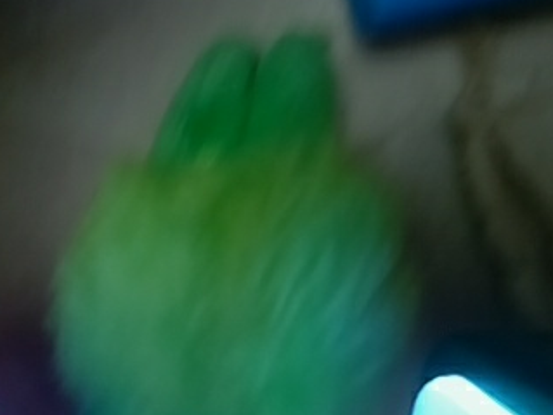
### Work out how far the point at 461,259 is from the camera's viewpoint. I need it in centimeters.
Roughly 10.3 centimeters.

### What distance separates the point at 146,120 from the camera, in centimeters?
The depth is 9.9 centimeters.

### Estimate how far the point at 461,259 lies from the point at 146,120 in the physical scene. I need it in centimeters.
Around 5.9 centimeters, point to point.

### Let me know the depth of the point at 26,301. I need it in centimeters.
Its depth is about 10.2 centimeters.

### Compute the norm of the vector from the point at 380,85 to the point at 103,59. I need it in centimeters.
About 4.8 centimeters apart.

